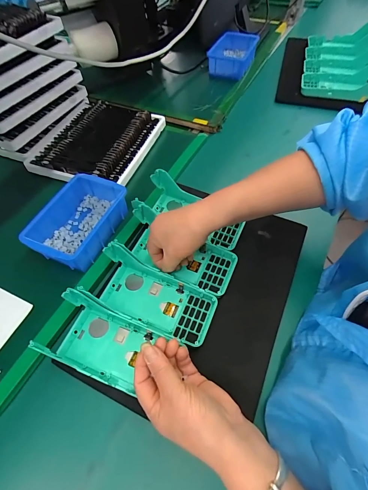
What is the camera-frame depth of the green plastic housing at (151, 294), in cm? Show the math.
Edge pixels: (103, 253), (214, 314)
Real size parallel to the image plane ≈ 16.9 cm
Size in the image = √((214 − 103)² + (314 − 253)²) = 127 px
Focal length ≈ 270 px
Depth = focal length × real size ÷ size in the image = 270 × 16.9 ÷ 127 = 35.9 cm
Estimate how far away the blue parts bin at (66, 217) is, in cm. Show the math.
Edge pixels: (106, 179), (47, 258)
Real size parallel to the image plane ≈ 15.2 cm
Size in the image = √((106 − 47)² + (258 − 179)²) = 99 px
Depth = focal length × real size ÷ size in the image = 270 × 15.2 ÷ 99 = 41.5 cm
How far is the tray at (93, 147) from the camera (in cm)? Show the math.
Edge pixels: (23, 163), (165, 118)
Real size parallel to the image plane ≈ 29.9 cm
Size in the image = √((165 − 23)² + (163 − 118)²) = 149 px
Depth = focal length × real size ÷ size in the image = 270 × 29.9 ÷ 149 = 54.2 cm
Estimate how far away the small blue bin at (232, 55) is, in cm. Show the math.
Edge pixels: (206, 54), (254, 54)
Real size parallel to the image plane ≈ 12.5 cm
Size in the image = 254 − 206 = 48 px
Depth = focal length × real size ÷ size in the image = 270 × 12.5 ÷ 48 = 70.3 cm
